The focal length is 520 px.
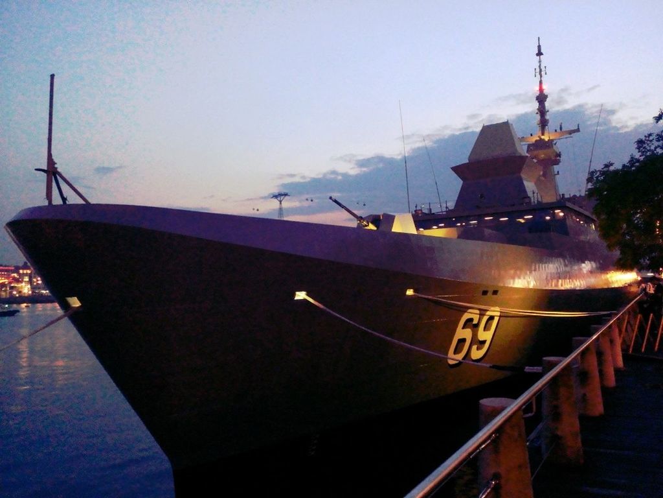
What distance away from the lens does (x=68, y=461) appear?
11656 mm

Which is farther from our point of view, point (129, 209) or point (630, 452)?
point (129, 209)

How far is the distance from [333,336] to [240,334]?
1338 mm

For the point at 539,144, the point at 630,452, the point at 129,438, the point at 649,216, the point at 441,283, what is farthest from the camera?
the point at 539,144

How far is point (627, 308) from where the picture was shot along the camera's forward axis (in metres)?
10.8

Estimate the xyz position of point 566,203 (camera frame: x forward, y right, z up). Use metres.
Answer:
(14.67, 6.68, 1.29)

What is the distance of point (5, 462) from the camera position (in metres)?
12.1

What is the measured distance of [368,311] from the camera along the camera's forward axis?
7.39 metres

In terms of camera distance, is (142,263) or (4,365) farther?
(4,365)

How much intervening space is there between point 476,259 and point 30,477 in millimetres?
10095

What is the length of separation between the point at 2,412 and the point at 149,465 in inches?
400

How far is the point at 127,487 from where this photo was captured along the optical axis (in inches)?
384

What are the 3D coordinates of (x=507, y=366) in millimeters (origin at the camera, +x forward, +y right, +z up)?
(10602, 3617, -2396)

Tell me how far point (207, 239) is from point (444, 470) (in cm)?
449

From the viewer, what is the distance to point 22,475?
10.9 meters

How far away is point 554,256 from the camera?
12539 mm

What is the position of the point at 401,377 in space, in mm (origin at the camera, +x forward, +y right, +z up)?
(8227, 1107, -2034)

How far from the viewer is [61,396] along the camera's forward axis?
1986 cm

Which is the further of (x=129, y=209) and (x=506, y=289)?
(x=506, y=289)

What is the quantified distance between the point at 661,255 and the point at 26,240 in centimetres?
1826

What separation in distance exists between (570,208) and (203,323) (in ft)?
41.6

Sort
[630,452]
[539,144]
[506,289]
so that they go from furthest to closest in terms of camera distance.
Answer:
[539,144] → [506,289] → [630,452]

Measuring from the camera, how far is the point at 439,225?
15586 mm
